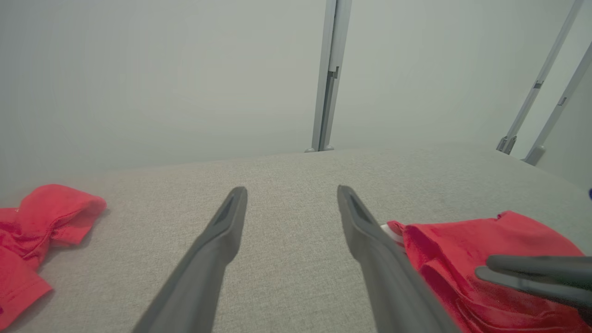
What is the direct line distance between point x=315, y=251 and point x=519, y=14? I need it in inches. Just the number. 44.9
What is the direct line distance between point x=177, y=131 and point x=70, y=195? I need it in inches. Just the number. 16.6
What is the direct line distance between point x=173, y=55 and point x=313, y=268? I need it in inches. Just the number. 23.0
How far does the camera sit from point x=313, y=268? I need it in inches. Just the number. 8.8
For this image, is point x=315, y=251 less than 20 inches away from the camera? yes
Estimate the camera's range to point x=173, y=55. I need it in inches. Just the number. 21.1
